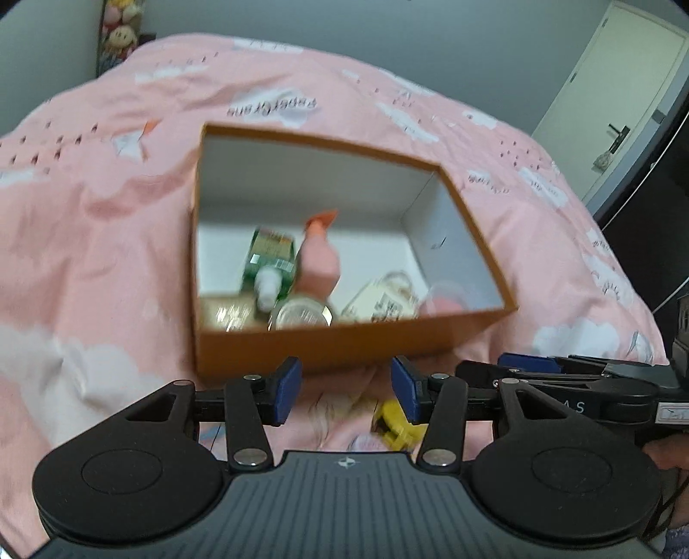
the spot at x=442, y=211 distance to camera: 15.6 inches
the spot at x=362, y=126/the spot at x=144, y=431 closer to camera: the spot at x=144, y=431
measured depth of the spot at x=136, y=330: 8.2 inches
the spot at x=519, y=156 camera distance: 37.4 inches
est. distance the spot at x=149, y=58 to the spot at x=519, y=156: 48.5 inches
